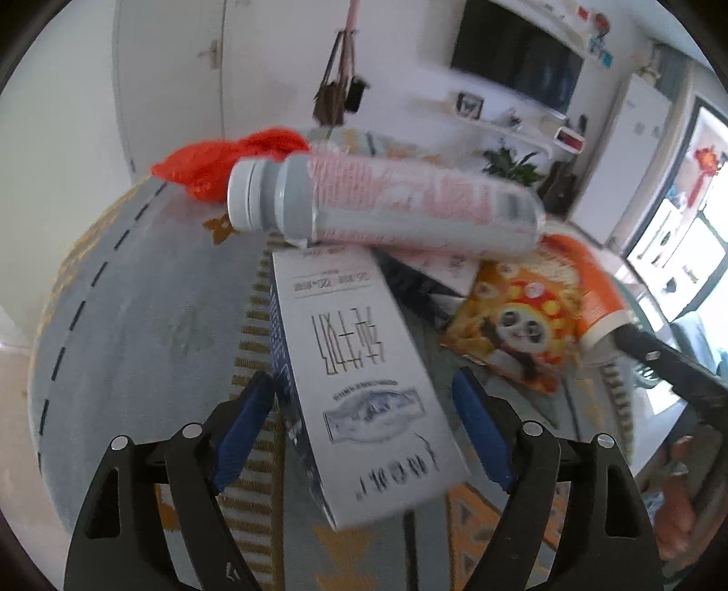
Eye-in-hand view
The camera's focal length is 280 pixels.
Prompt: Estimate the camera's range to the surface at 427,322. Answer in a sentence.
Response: The surface at 427,322 sits about 176 millimetres away.

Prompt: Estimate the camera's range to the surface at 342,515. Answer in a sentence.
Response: The surface at 342,515 sits about 70 millimetres away.

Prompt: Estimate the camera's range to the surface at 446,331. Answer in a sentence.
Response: The surface at 446,331 sits about 166 millimetres away.

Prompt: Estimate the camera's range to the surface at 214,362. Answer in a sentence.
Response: The surface at 214,362 sits about 133 millimetres away.

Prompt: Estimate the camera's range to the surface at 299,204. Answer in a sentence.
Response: The surface at 299,204 sits about 112 millimetres away.

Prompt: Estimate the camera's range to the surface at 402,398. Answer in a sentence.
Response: The surface at 402,398 sits about 97 millimetres away.

